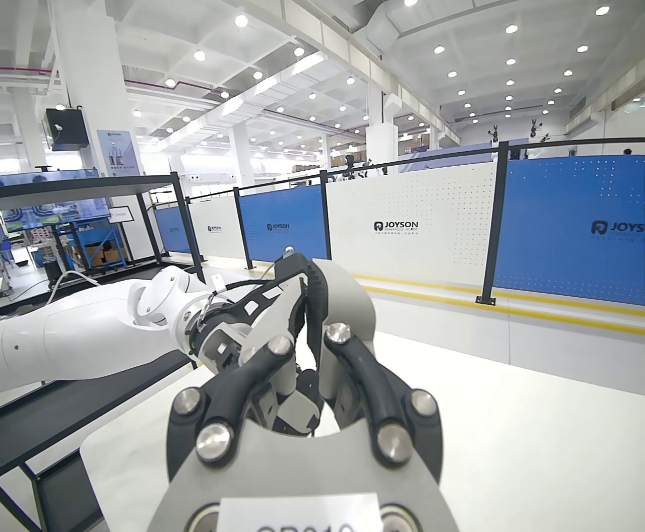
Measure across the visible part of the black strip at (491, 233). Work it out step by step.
Actual size ≈ 108.2 cm
Opposite edges: (485, 303), (500, 142)
Size in the image = √((500 − 485)² + (303 − 142)²) = 162 px
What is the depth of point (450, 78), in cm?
477.6
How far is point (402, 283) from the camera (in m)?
2.086
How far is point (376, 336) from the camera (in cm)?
61.7
